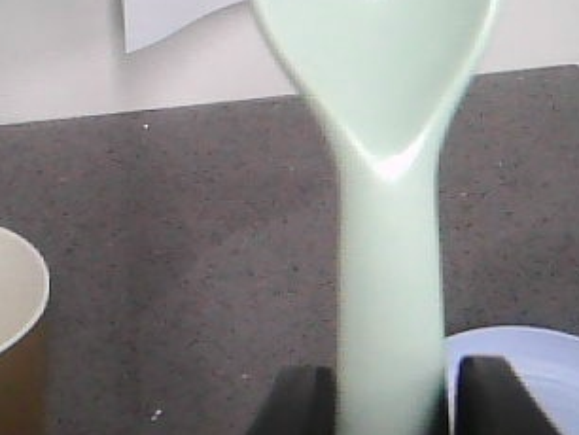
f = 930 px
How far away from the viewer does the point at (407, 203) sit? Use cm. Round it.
11 cm
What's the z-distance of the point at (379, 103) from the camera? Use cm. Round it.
12 cm
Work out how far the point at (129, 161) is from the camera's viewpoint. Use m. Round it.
0.70 m
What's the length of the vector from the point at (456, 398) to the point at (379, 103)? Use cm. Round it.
4 cm
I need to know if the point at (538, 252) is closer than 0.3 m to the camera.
No
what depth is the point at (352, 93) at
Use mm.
120 mm
